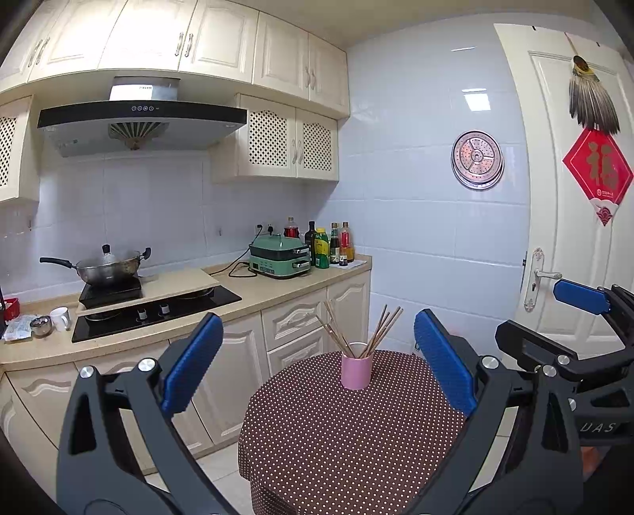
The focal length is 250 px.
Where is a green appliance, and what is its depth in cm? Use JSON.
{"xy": [278, 256], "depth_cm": 124.2}
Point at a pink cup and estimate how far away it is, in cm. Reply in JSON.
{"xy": [355, 370], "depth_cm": 55.0}
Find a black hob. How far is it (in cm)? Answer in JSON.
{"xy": [148, 313], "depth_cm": 75.4}
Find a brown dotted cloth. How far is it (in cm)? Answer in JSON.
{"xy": [320, 447], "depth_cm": 37.8}
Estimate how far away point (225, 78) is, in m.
0.848
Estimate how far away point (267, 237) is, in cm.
138.3
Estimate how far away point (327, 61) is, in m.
1.260
